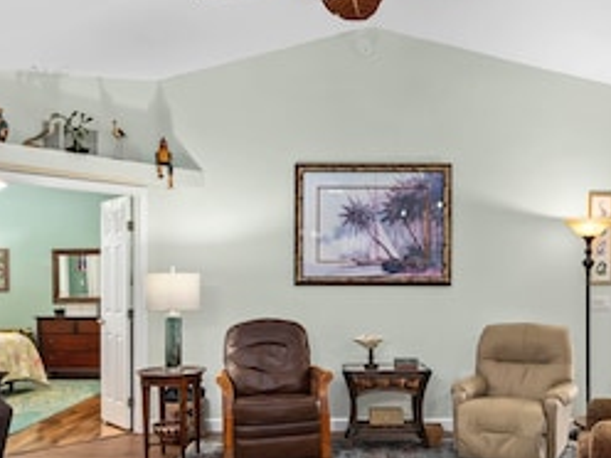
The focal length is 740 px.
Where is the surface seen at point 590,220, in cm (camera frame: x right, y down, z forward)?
(216, -5, 553)

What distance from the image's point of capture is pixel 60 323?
935cm

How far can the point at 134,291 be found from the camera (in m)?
5.90

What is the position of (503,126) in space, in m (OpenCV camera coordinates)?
(1.61, -0.80, 5.97)

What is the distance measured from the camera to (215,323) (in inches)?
235

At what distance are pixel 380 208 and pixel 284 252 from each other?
0.85 meters

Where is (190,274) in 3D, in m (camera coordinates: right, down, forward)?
(-0.84, 0.36, 5.56)

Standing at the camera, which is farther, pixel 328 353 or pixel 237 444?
pixel 328 353

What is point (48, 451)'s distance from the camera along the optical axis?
5265mm

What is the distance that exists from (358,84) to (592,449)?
12.4 feet

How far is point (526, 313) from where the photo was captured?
583cm

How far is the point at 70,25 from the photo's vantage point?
5.02 m

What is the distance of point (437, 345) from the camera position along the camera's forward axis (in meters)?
5.84

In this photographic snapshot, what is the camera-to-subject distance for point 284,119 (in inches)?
240

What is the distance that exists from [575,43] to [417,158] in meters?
1.44

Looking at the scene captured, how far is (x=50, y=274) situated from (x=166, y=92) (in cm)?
465

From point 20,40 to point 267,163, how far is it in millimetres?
1956

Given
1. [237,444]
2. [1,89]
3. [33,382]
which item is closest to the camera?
[237,444]

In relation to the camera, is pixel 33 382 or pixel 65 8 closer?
pixel 65 8

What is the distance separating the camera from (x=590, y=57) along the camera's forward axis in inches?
217

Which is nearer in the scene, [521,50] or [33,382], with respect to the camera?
[521,50]

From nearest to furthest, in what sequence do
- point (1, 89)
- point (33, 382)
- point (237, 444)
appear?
point (237, 444), point (1, 89), point (33, 382)

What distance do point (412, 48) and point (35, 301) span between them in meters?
6.30
